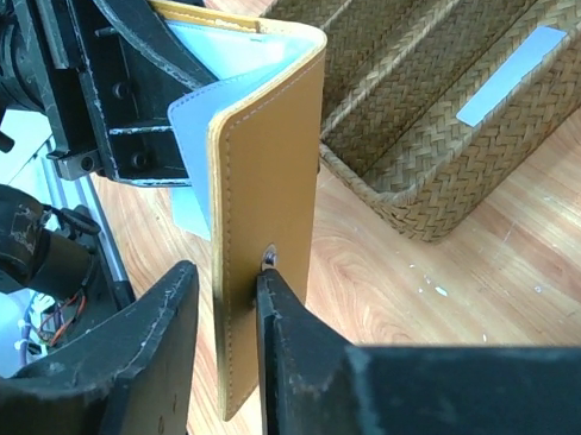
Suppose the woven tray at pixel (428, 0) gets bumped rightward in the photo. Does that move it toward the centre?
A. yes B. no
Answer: B. no
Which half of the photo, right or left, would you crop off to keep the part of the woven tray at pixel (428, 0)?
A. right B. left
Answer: B. left
